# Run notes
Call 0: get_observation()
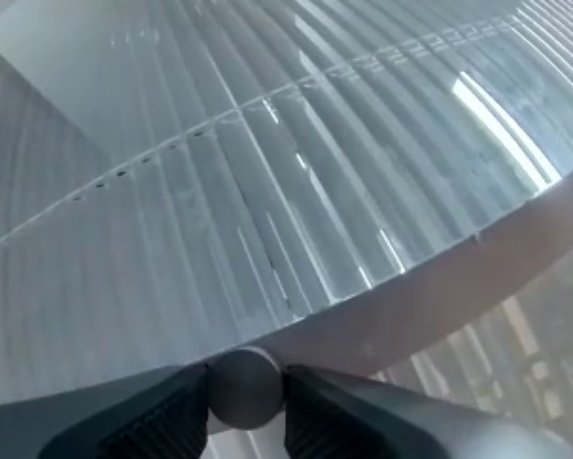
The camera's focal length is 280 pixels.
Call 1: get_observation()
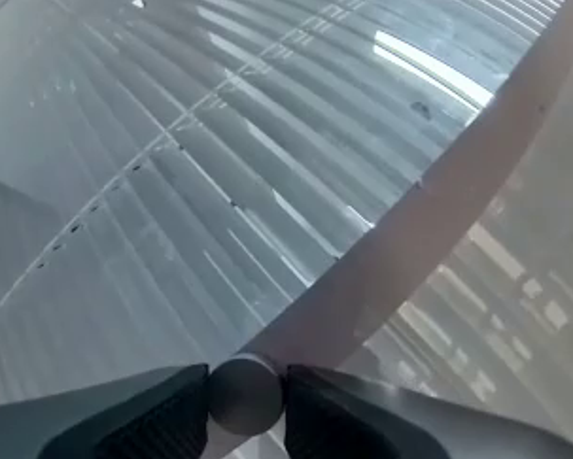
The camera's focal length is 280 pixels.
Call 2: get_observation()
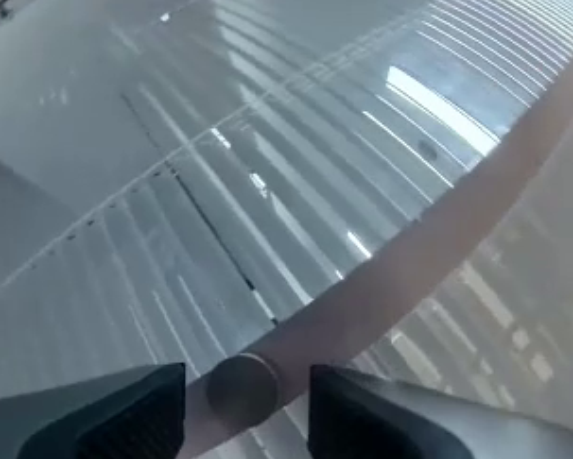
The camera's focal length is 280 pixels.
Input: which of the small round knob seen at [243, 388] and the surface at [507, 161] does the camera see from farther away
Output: the surface at [507, 161]
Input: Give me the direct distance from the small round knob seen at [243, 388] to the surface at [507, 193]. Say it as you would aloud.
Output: seventeen centimetres
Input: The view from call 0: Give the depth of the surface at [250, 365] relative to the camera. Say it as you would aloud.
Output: ten centimetres
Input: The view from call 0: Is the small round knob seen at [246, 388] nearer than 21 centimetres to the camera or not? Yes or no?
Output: yes
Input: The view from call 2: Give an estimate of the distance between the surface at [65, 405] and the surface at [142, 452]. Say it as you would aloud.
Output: three centimetres
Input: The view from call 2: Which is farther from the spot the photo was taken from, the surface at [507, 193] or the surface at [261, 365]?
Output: the surface at [507, 193]
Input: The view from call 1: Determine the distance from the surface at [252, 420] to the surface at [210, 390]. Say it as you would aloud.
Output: two centimetres
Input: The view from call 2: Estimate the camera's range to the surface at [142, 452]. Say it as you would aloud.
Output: seven centimetres
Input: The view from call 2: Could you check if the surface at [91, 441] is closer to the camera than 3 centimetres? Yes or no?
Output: no
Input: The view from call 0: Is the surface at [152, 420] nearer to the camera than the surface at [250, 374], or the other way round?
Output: the surface at [152, 420]
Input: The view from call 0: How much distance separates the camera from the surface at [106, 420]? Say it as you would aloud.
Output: six centimetres
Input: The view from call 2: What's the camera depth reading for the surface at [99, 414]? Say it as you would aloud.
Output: five centimetres
